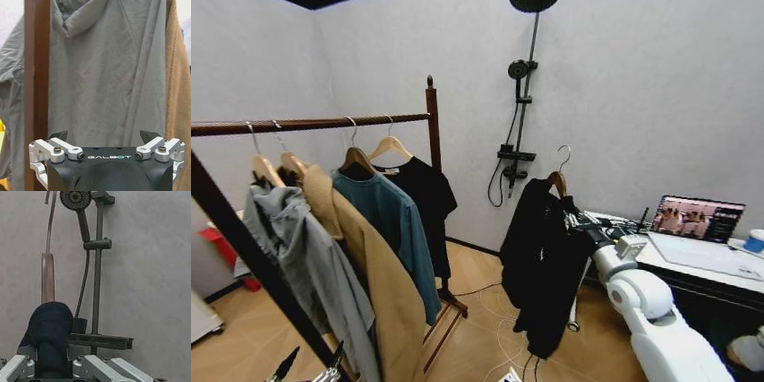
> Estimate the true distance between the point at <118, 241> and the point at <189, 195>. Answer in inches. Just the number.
12
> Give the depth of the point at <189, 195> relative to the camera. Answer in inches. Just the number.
45
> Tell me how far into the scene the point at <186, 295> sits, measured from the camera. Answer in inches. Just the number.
44
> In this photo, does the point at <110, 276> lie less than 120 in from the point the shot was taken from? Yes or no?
Yes
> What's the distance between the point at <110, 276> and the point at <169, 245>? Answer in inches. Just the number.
9
